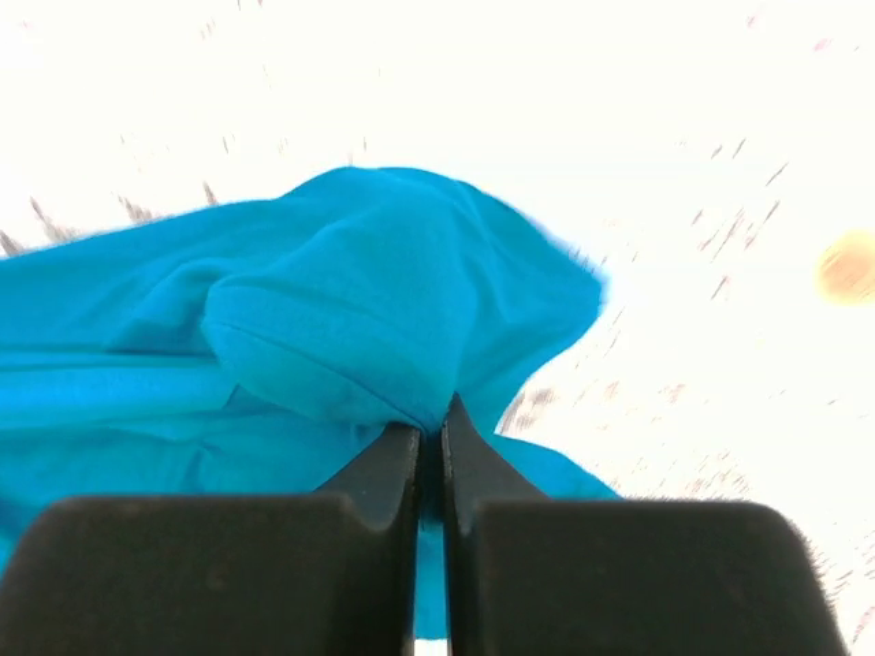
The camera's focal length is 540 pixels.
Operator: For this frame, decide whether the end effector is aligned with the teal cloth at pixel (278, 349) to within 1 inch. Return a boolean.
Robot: false
